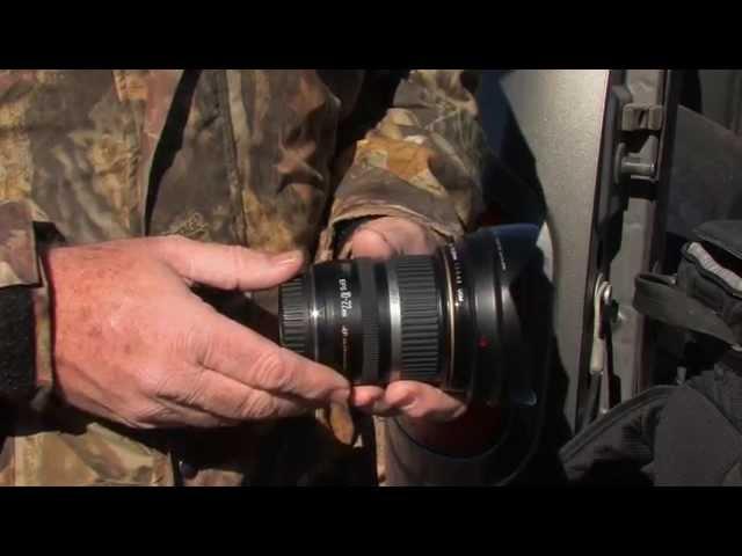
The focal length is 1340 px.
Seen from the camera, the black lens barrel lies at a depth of 30.8 inches.
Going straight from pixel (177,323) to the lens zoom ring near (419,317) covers 5.6 inches.
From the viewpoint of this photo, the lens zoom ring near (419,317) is 30.8 inches away.
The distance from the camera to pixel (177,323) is 28.6 inches.
